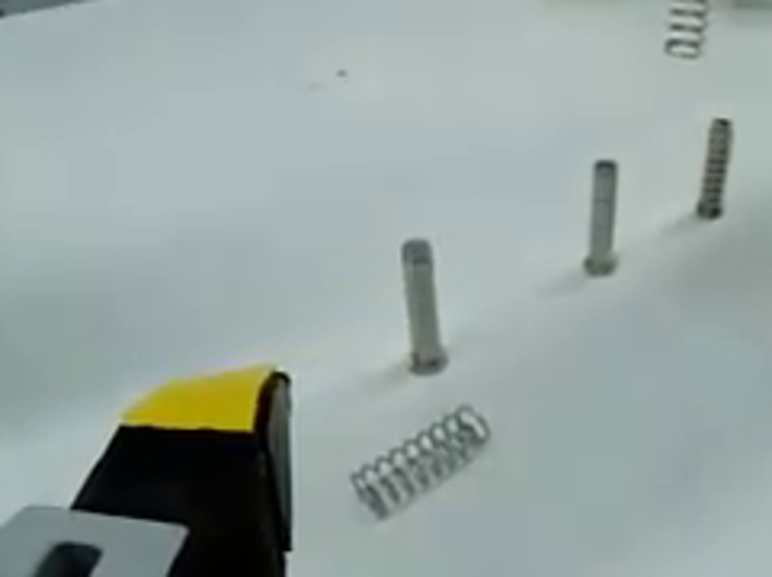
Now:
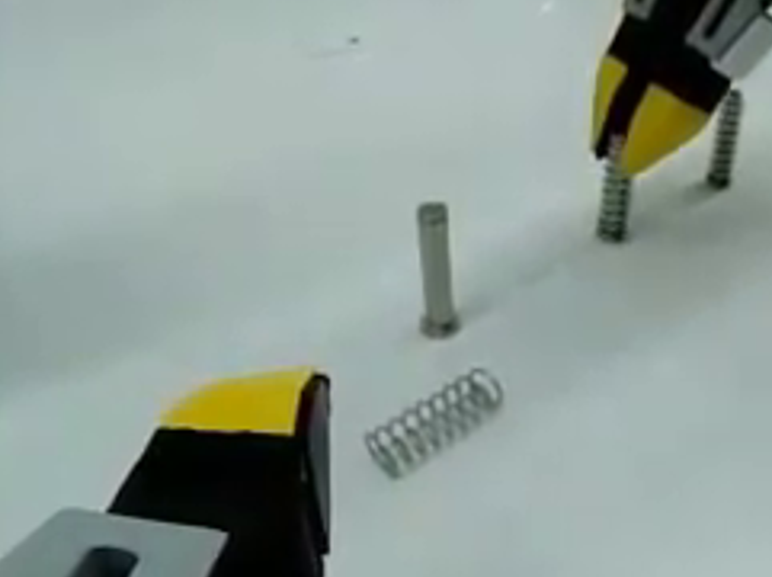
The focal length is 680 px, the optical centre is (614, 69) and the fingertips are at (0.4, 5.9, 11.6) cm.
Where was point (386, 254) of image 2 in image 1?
[371, 292]
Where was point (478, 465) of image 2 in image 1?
[468, 498]
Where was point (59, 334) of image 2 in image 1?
[45, 365]
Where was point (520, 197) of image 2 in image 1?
[511, 231]
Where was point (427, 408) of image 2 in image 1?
[414, 446]
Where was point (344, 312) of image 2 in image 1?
[330, 347]
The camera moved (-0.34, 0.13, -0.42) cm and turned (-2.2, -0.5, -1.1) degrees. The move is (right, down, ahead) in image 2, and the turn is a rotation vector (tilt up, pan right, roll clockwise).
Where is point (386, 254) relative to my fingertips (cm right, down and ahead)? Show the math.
Same point in image 1: (371, 292)
Lens distortion: too large to triangulate
Depth by eye ≈ 30.5 cm
Right of the camera ≈ -11.0 cm
Down from the camera ≈ 8.9 cm
From the fingertips = (right, down, depth) − fingertips = (-11.0, 8.9, 30.5) − (0.4, 5.9, 11.6) = (-11.4, 3.0, 18.9) cm
Is that point where the fingertips would close? no
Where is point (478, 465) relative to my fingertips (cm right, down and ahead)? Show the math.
Same point in image 1: (468, 498)
Lens distortion: too large to triangulate
Depth by eye ≈ 19.6 cm
Right of the camera ≈ -4.5 cm
Down from the camera ≈ 13.2 cm
From the fingertips = (right, down, depth) − fingertips = (-4.5, 13.2, 19.6) − (0.4, 5.9, 11.6) = (-4.9, 7.3, 8.0) cm
Is that point where the fingertips would close? no
